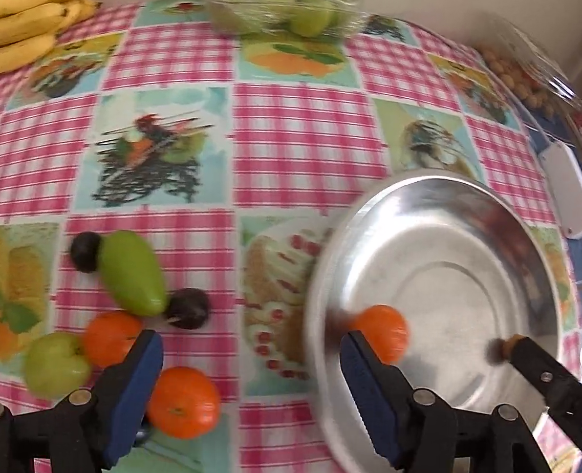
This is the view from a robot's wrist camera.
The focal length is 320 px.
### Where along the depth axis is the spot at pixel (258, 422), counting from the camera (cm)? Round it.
Estimated at 16 cm.

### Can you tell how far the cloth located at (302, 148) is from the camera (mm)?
Around 235 mm.

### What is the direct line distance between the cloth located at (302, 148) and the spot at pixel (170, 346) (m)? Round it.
My estimate is 0.17 m.

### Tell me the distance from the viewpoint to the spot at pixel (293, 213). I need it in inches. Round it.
8 in, roughly.

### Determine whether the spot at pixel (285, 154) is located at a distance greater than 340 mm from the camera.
no

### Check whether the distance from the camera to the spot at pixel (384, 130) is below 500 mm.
yes

